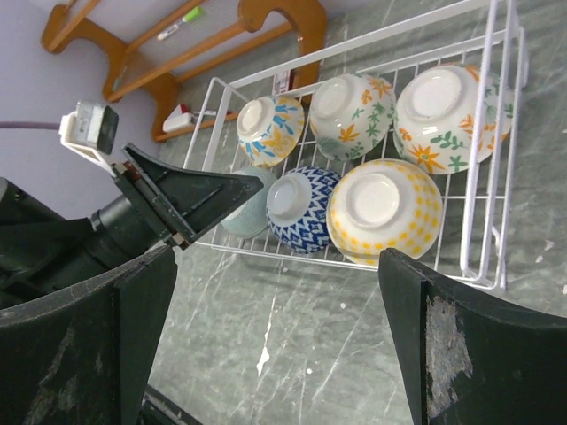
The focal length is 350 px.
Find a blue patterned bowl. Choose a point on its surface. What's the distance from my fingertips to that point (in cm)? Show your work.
Where the fingertips would meet: at (282, 249), depth ≈ 14.9 cm
Blue patterned bowl: at (298, 198), depth ≈ 40.1 cm
Forward = object depth − fingertip depth = 40.1 − 14.9 = 25.2 cm
Right of the fingertips ≈ 1.2 cm
Down from the fingertips ≈ -3.0 cm
Distance = √(forward² + right² + down²) = √(25.2² + 1.2² + (-3.0)²) = 25.4 cm
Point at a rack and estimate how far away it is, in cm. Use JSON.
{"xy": [146, 62], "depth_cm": 72.3}
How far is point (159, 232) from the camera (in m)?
0.302
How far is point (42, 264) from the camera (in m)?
0.279
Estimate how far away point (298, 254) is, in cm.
50.6
